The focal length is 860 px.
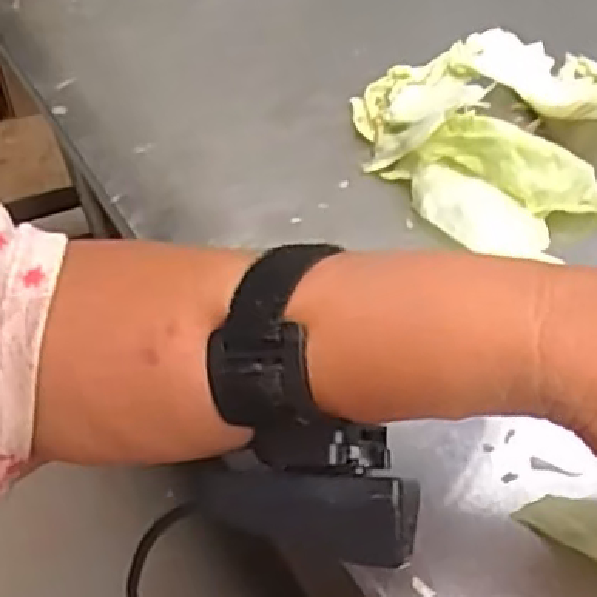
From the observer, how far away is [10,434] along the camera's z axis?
31.4 cm

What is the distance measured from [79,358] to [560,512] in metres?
0.194

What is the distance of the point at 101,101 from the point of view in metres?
0.540

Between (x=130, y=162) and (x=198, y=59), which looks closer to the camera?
(x=130, y=162)

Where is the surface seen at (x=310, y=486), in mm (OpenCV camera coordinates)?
(4, 62, 283)

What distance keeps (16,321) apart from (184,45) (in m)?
0.330

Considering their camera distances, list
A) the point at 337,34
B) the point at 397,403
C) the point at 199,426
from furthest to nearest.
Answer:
the point at 337,34 > the point at 199,426 > the point at 397,403

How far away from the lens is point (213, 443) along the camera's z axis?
300 mm

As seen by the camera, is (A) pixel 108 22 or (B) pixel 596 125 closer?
(B) pixel 596 125

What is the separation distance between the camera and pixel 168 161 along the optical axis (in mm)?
494

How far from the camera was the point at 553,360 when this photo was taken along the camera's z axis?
0.236 metres

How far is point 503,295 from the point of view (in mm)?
249

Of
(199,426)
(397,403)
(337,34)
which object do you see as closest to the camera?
(397,403)

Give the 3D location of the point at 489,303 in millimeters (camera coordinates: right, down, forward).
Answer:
(56, 1, 249)

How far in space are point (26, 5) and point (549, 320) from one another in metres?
0.506

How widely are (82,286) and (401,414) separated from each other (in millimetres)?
118

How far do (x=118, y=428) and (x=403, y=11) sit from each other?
0.397m

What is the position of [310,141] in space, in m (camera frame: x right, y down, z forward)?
(0.008, -0.093, 0.511)

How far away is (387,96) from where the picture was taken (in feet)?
1.708

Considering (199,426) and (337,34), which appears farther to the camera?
(337,34)

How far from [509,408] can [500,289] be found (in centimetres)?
3.5

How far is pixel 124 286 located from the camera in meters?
0.295

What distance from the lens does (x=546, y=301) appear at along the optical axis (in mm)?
246
